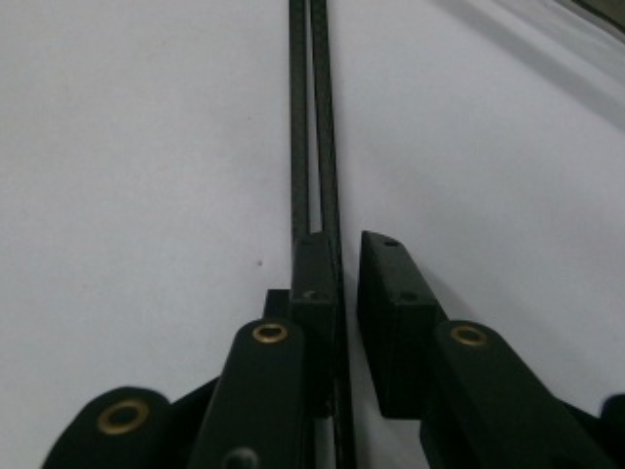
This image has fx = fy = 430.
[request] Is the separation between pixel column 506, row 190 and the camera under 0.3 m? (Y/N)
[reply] Y
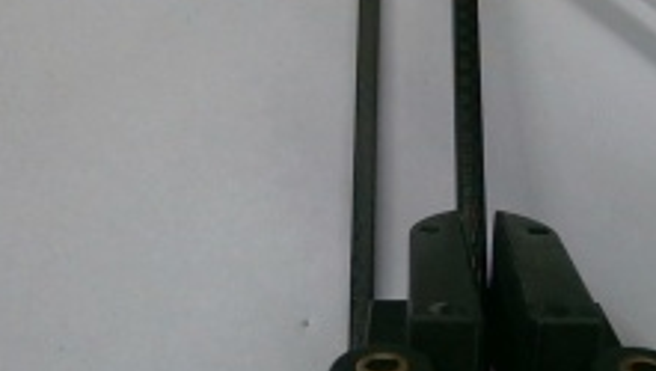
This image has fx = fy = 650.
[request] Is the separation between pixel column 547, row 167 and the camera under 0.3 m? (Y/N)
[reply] Y
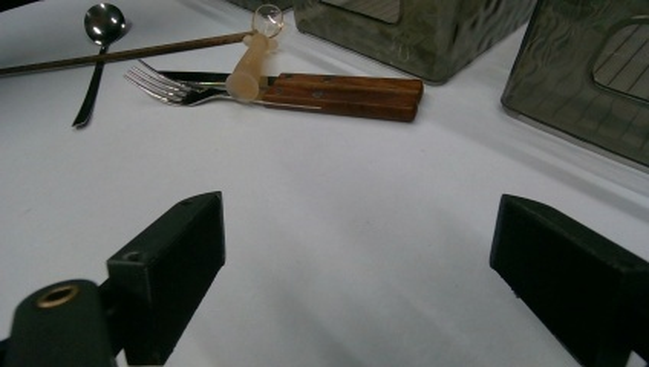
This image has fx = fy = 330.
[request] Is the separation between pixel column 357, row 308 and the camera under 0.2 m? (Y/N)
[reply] Y
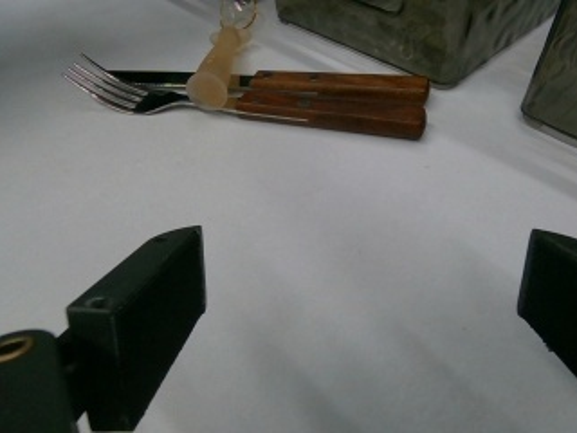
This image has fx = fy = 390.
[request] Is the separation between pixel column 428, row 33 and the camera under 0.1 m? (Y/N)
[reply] N
